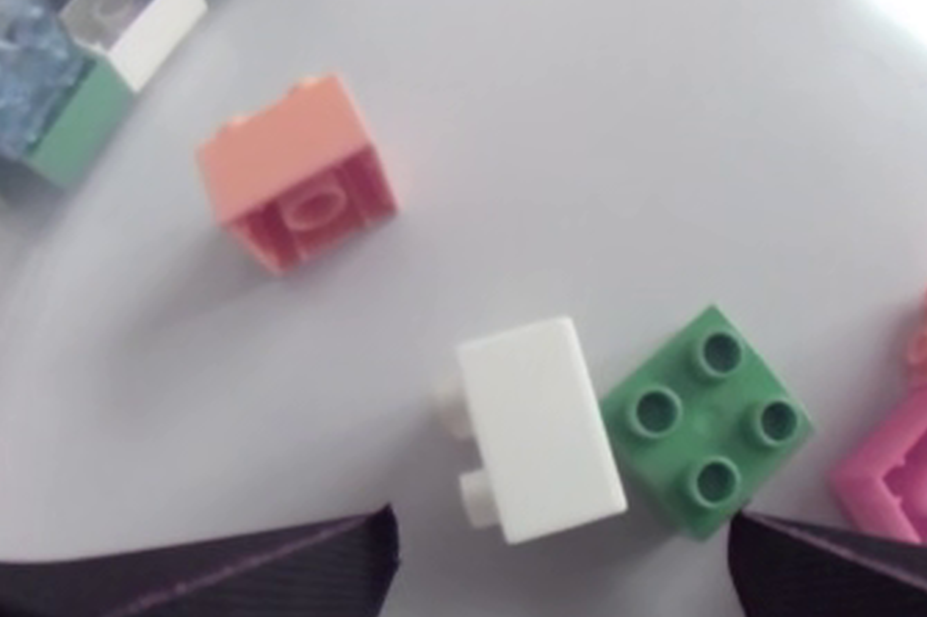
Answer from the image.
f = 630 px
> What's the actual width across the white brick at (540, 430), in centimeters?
About 2.0 cm across.
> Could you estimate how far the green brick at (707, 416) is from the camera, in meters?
Somewhere near 0.108 m.
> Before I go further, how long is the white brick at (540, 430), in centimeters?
Roughly 3.2 cm.
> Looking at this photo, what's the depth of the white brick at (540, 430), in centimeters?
Around 9.4 cm.
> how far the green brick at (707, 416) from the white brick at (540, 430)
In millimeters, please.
Best guess: 32 mm.
